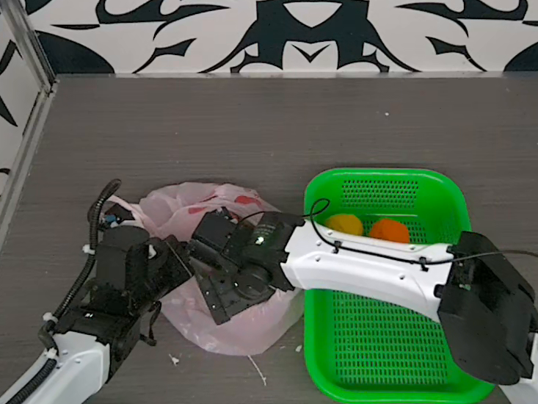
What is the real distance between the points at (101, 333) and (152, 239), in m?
0.129
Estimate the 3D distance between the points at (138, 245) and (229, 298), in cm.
16.5
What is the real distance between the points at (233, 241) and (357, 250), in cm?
17.2
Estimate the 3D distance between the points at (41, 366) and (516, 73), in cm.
112.6
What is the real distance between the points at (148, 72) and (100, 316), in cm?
73.0
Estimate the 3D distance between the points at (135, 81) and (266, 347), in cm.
69.9
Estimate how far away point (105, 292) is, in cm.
67.3
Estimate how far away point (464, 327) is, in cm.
49.0
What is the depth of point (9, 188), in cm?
111.6
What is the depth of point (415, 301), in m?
0.532
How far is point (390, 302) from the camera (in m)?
0.562
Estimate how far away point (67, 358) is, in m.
0.562
